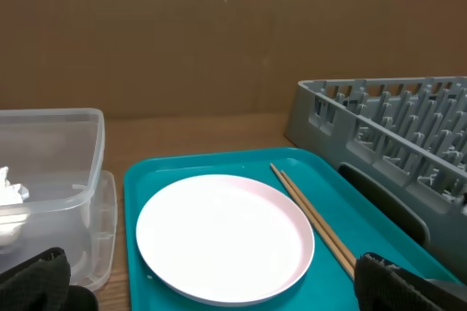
From where this photo was taken, how far away is the grey dishwasher rack at x=397, y=112 in cm? Number only.
57.7

I'm about to grab the pale plate at x=225, y=236. How wide is it in cm? Number only.
18.2

